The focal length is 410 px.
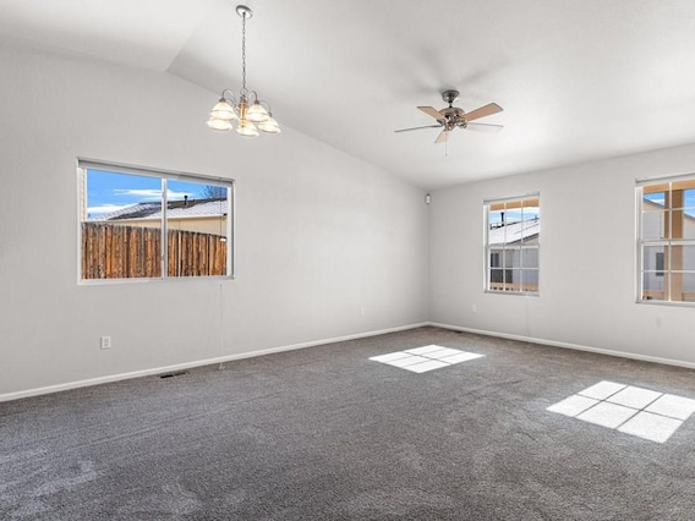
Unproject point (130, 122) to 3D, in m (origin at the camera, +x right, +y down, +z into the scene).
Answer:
(-2.26, -1.43, 4.37)

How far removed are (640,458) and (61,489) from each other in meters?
3.37

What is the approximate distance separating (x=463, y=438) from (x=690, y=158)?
432 centimetres

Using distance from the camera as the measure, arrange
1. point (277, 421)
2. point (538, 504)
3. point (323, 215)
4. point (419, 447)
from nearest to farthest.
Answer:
point (538, 504)
point (419, 447)
point (277, 421)
point (323, 215)

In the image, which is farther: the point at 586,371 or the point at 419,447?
the point at 586,371

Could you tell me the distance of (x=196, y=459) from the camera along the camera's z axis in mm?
2595

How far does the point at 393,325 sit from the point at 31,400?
15.9 ft

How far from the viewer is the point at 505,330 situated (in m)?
6.33

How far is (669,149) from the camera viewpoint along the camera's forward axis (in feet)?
15.4

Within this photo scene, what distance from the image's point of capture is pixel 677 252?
189 inches

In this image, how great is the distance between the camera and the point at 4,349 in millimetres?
3768

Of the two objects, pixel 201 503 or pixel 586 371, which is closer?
pixel 201 503

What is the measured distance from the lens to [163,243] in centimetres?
475

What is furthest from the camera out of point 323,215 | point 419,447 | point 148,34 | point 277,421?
point 323,215

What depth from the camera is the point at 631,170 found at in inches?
196

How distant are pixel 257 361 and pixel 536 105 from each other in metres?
4.22

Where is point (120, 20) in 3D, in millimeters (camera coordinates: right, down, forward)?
(-1932, -2053, 3586)

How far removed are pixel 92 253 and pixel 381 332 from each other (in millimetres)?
4184

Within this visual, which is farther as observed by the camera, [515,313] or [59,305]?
[515,313]

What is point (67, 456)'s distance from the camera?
105 inches

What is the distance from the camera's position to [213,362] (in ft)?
16.2

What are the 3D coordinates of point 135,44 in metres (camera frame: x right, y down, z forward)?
(-2.01, -2.05, 3.98)

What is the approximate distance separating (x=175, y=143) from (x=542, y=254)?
5.10m
